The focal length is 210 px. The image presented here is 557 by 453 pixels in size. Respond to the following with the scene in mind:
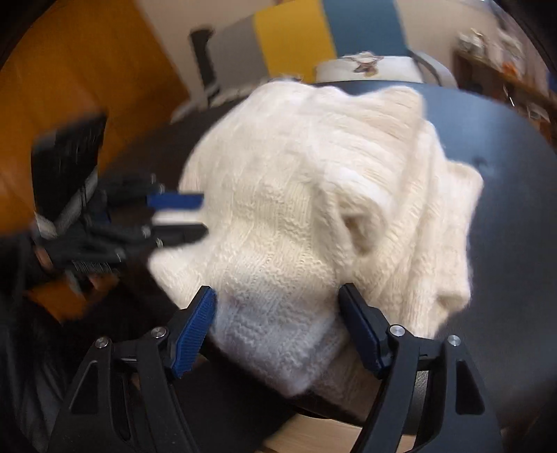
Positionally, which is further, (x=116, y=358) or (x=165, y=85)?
(x=165, y=85)

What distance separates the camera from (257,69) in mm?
1013

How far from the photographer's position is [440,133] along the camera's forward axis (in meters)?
0.236

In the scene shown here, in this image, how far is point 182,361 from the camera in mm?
73

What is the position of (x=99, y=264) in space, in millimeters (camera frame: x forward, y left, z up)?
(135, 150, -25)

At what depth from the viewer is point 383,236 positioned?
0.132 meters

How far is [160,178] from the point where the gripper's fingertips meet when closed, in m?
0.480

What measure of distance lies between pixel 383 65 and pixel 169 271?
3.605 ft

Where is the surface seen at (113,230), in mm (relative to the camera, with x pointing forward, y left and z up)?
(150, 143, 4)

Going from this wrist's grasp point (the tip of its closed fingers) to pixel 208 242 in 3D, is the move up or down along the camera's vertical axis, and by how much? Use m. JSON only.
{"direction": "up", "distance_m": 0.029}

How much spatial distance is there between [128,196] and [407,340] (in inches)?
10.70

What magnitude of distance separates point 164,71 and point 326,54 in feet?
4.275

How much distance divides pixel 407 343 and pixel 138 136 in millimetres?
1725

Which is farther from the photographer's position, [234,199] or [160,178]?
[160,178]

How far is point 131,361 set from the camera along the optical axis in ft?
0.208

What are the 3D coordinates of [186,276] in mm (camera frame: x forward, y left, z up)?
(165, 74, -35)

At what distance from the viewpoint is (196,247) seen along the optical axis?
0.604ft

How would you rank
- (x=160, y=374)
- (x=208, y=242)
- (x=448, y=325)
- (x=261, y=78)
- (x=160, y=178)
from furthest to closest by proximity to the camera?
(x=261, y=78), (x=160, y=178), (x=208, y=242), (x=448, y=325), (x=160, y=374)

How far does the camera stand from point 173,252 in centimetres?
17.9

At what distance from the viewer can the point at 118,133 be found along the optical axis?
1.069 meters

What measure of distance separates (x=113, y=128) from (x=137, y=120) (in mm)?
200

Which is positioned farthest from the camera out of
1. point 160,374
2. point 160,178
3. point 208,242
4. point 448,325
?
point 160,178

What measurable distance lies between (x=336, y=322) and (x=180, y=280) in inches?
4.88

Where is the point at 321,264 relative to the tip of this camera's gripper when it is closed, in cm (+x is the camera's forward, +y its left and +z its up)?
(1.0, -2.9, 1.7)

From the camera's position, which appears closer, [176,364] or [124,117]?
[176,364]

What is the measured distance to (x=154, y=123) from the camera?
1.292 m

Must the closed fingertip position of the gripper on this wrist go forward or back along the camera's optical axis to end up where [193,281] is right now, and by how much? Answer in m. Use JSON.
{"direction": "forward", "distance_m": 0.032}
